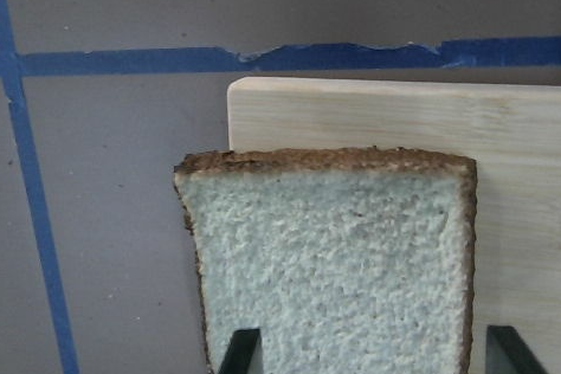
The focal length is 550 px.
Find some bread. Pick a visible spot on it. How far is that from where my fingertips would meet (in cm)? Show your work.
Where the fingertips would meet: pixel (371, 353), depth ≈ 16.0 cm
Bread: pixel (337, 250), depth ≈ 19.0 cm
Forward = object depth - fingertip depth = 19.0 - 16.0 = 3.0 cm
Right of the fingertips ≈ -1.0 cm
Down from the fingertips ≈ -2.5 cm
Total distance = √(forward² + right² + down²) = √(3.0² + (-1.0)² + (-2.5)²) = 4.0 cm
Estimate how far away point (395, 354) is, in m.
0.194
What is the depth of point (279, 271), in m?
0.198
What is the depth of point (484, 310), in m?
0.206
